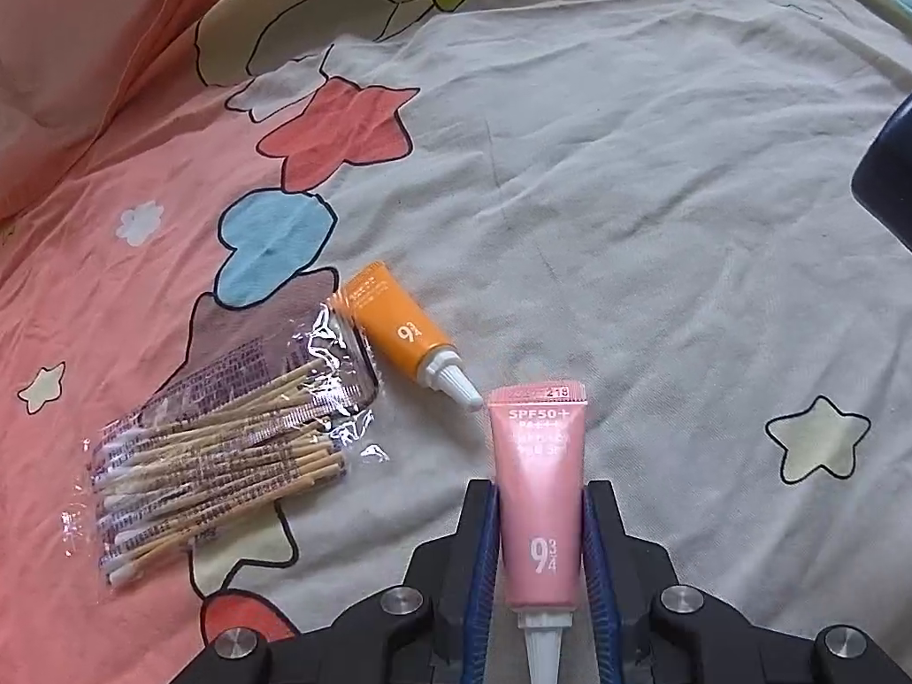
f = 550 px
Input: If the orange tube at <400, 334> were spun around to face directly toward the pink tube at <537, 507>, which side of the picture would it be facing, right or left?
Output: right
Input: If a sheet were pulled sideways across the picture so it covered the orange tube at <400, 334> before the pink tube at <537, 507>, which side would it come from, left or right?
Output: left
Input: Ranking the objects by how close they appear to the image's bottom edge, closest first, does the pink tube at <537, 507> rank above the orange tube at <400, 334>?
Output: yes
